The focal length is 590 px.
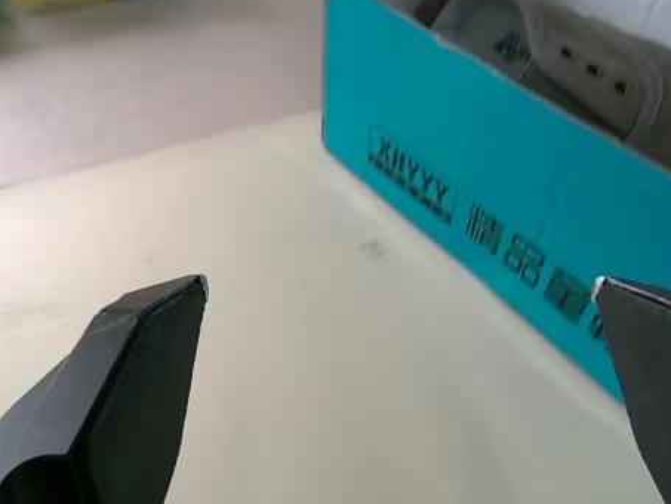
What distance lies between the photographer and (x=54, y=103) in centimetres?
34.3

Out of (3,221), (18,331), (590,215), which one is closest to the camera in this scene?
(590,215)

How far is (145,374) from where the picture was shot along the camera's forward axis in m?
0.076

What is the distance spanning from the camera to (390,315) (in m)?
0.243

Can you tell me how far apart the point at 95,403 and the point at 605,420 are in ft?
0.651

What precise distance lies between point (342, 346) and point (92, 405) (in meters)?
0.170

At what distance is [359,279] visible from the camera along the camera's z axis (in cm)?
25.6

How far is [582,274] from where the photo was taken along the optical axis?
0.679ft

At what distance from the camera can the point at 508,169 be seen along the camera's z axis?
0.214 meters

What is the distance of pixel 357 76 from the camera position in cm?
26.8

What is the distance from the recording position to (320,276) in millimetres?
257

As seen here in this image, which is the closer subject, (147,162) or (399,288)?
(399,288)

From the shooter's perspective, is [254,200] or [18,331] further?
[254,200]

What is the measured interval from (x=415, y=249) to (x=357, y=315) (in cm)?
4.8

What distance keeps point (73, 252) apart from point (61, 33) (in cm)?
21.6

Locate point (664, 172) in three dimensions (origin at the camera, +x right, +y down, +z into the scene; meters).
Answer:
(0.094, -0.023, 0.163)

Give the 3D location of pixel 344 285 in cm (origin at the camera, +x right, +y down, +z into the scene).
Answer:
(0.4, 1.5, 25.4)

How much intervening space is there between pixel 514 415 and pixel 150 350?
16.7 cm

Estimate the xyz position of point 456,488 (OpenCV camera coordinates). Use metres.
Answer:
(0.040, 0.078, 0.189)

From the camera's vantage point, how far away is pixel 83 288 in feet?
0.807

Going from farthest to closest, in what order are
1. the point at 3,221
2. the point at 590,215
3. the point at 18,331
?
the point at 3,221, the point at 18,331, the point at 590,215

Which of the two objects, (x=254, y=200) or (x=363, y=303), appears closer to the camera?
(x=363, y=303)

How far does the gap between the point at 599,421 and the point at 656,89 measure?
0.423 ft
